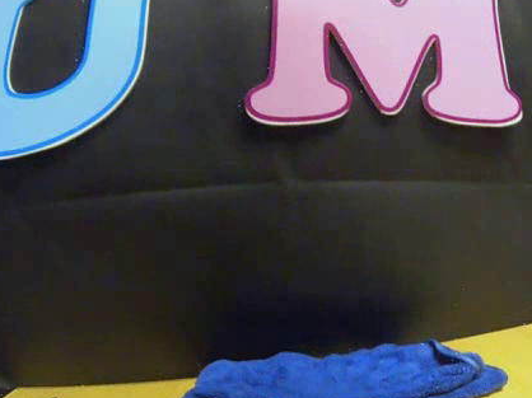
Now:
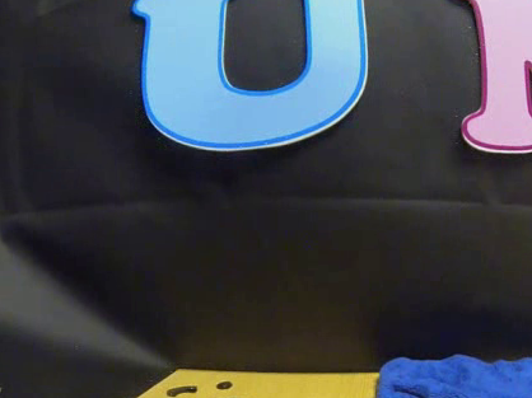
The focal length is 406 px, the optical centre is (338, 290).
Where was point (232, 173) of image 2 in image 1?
[16, 180]
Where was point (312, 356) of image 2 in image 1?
[126, 366]
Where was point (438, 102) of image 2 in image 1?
[222, 79]
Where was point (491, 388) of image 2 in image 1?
[309, 389]
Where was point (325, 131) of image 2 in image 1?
[98, 125]
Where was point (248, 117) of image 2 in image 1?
[26, 121]
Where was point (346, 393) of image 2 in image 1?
out of view
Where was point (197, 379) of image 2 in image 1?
[29, 397]
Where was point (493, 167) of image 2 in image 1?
[288, 142]
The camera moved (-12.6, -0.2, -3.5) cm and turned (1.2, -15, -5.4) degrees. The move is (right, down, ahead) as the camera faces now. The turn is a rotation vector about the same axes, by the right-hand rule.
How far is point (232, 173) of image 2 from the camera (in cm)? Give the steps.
In image 1: (16, 180)
Lens distortion: too large to triangulate
Estimated depth ≈ 47.7 cm
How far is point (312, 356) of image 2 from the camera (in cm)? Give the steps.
In image 1: (126, 366)
Lens distortion: too large to triangulate
Estimated depth ≈ 59.4 cm
